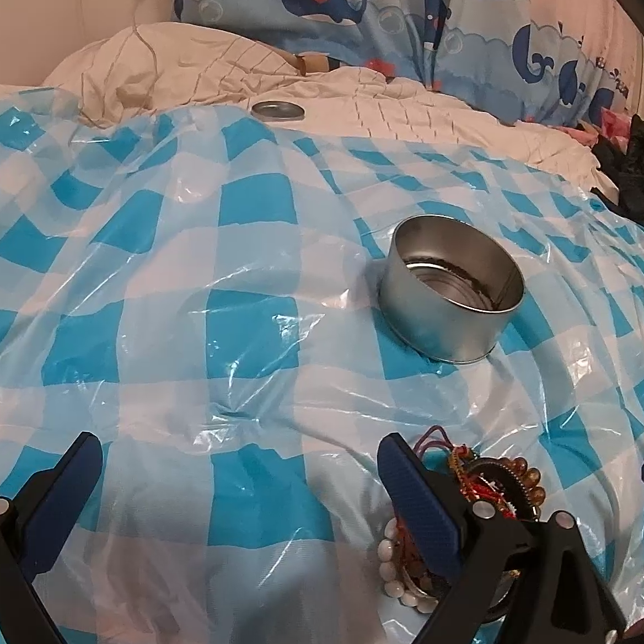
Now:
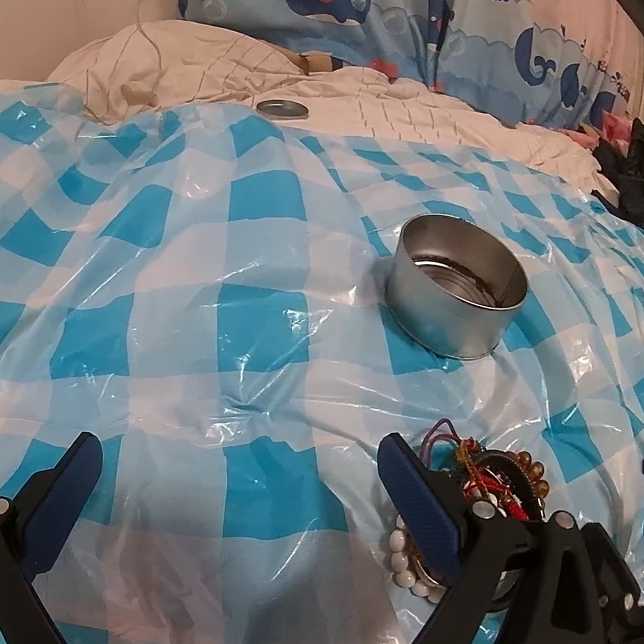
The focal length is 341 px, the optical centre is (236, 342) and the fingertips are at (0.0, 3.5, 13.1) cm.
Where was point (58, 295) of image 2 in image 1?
[51, 301]
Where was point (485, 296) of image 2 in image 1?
[481, 298]
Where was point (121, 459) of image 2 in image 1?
[108, 466]
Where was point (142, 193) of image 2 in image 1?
[134, 197]
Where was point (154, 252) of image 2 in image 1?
[145, 257]
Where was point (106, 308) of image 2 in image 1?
[96, 315]
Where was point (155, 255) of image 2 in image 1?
[146, 260]
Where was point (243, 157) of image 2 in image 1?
[236, 160]
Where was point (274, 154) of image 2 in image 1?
[267, 156]
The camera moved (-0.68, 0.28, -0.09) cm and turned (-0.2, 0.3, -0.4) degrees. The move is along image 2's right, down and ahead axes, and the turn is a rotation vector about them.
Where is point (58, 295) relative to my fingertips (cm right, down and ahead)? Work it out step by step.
In image 1: (51, 301)
Lens distortion: too large to triangulate
Depth by eye ≈ 20.8 cm
Right of the camera ≈ -12.1 cm
Down from the camera ≈ -3.2 cm
Offset = (right, down, depth) - fingertips = (-12.1, -3.2, 20.8) - (0.0, 3.5, 13.1) = (-12.1, -6.7, 7.7) cm
Between the fingers? no
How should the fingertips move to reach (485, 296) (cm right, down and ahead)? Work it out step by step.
In image 1: (481, 298)
Lens distortion: too large to triangulate
Depth by eye ≈ 20.9 cm
Right of the camera ≈ 19.1 cm
Down from the camera ≈ -3.5 cm
Offset = (right, down, depth) - fingertips = (19.1, -3.5, 20.9) - (0.0, 3.5, 13.1) = (19.1, -7.0, 7.8) cm
Between the fingers? no
